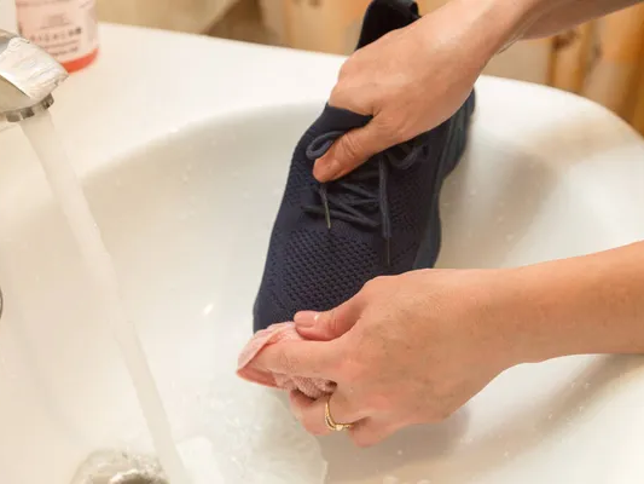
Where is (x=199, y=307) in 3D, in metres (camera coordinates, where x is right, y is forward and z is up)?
(-0.11, 0.69, -0.06)

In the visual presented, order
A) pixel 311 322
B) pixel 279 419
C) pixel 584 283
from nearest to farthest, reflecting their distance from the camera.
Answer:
pixel 584 283 → pixel 311 322 → pixel 279 419

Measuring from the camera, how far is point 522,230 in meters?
0.65

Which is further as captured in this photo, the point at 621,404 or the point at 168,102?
the point at 168,102

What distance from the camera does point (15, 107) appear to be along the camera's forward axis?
438 mm

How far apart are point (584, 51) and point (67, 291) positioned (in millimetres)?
593

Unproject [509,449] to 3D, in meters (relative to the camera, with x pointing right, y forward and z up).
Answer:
(0.12, 0.52, -0.14)

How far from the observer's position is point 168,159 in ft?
2.18

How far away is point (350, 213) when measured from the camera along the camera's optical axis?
57 centimetres

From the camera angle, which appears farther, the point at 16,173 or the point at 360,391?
the point at 16,173

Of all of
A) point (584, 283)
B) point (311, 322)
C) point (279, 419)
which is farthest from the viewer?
point (279, 419)

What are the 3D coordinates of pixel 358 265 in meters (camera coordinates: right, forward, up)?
(0.03, 0.56, -0.02)

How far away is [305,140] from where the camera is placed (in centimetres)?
60

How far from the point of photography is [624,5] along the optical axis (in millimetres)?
616

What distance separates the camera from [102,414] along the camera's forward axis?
62 cm

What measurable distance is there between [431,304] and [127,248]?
0.30 m

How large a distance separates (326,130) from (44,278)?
24cm

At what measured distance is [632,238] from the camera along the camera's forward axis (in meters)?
0.54

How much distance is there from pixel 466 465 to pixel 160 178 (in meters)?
0.34

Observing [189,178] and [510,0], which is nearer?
[510,0]

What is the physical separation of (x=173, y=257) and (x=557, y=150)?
0.33 metres

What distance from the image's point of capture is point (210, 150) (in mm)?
687

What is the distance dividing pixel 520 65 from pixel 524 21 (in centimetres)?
32
